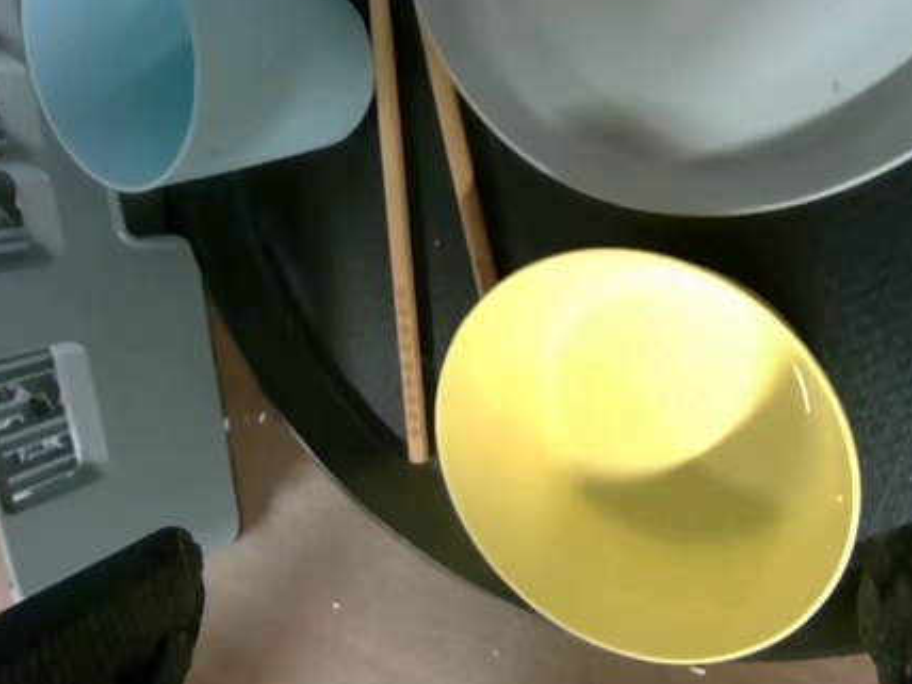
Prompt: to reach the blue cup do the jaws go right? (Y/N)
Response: N

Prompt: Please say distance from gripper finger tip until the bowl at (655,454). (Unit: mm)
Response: 142 mm

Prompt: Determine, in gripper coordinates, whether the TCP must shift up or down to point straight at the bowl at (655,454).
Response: Down

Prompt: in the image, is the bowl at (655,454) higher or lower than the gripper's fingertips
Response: Higher

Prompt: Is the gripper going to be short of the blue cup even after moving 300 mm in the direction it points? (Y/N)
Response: N

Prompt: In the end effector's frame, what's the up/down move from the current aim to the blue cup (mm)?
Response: Up 53 mm

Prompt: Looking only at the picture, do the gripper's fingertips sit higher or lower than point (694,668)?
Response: Higher

